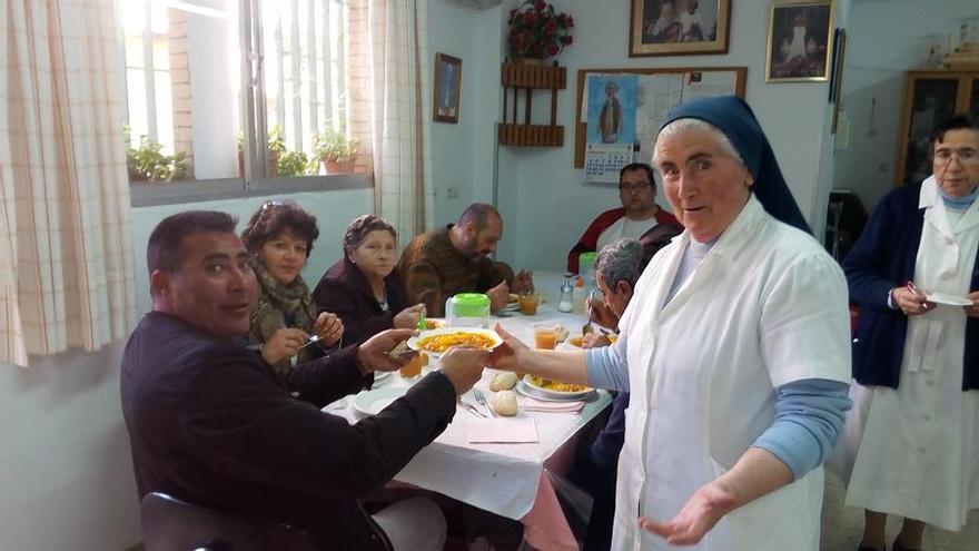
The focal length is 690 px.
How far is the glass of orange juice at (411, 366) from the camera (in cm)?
212.3
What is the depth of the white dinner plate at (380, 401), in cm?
188.2
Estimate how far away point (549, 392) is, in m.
1.971
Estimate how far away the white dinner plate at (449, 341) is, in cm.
192.7
